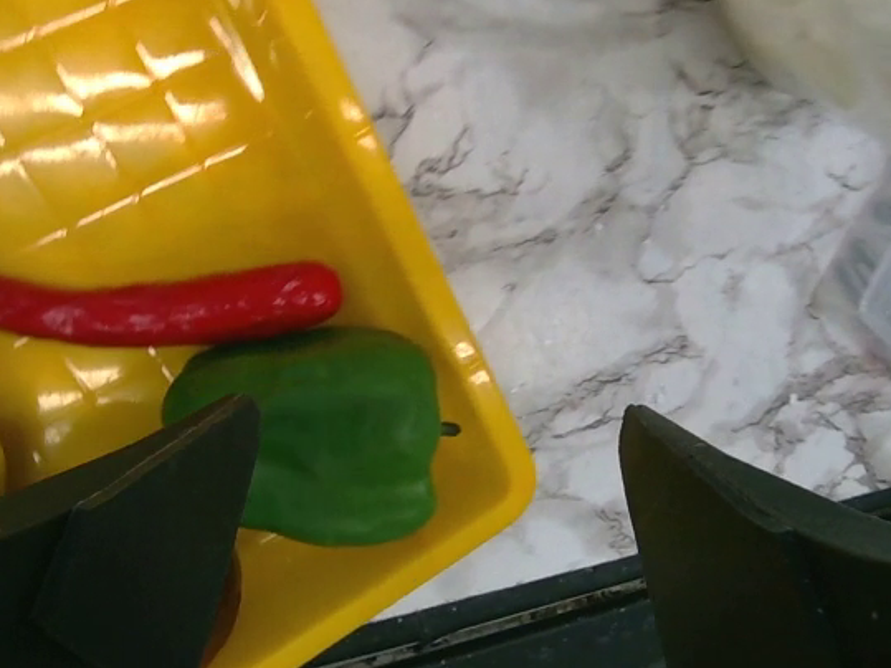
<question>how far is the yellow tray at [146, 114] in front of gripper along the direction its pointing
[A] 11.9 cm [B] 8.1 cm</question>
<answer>[A] 11.9 cm</answer>
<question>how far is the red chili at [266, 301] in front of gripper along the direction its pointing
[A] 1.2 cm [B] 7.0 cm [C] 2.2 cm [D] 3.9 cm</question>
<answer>[B] 7.0 cm</answer>
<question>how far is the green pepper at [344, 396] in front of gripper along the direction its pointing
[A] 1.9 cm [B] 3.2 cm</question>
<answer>[B] 3.2 cm</answer>
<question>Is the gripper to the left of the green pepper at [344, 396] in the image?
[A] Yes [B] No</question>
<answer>[B] No</answer>
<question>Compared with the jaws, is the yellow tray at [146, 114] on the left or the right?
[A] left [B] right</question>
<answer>[A] left</answer>
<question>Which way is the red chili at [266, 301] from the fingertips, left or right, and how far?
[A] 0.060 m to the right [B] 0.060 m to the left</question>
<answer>[B] 0.060 m to the left</answer>
